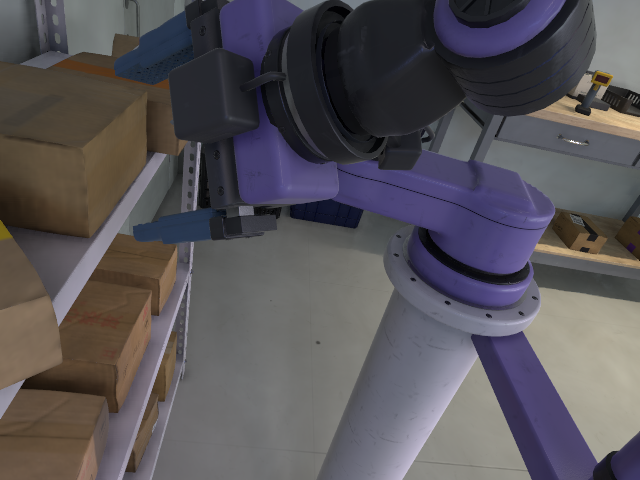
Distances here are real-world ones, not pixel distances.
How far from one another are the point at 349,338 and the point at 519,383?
1.38 metres

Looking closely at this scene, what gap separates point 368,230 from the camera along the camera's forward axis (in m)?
2.44

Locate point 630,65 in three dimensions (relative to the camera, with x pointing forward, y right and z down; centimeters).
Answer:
(225.2, 159.8, -89.8)

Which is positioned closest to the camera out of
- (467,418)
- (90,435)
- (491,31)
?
(491,31)

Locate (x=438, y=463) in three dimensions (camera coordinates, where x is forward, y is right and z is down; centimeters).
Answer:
(136.0, 36.8, 69.5)

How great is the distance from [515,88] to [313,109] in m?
0.07

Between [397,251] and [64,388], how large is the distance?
0.65m

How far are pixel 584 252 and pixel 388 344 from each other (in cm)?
216.2

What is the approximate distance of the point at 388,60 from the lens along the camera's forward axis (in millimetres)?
160

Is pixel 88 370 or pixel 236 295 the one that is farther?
pixel 236 295

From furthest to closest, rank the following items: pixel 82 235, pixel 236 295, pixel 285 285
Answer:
1. pixel 285 285
2. pixel 236 295
3. pixel 82 235

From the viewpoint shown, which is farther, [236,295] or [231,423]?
[236,295]

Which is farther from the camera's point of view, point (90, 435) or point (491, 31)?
point (90, 435)

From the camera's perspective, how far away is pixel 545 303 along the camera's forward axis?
2223mm

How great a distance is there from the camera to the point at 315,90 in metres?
0.17

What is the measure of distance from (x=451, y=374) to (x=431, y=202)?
0.20m

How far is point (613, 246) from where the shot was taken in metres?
2.38

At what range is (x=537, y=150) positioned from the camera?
2.50 metres

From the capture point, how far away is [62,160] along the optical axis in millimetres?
386

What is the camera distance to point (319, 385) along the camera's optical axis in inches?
59.24

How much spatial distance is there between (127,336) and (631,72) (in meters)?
2.68

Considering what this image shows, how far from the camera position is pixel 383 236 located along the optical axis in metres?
2.42

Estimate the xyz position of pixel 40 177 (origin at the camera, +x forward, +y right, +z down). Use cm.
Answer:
(39.4, -25.2, -5.6)
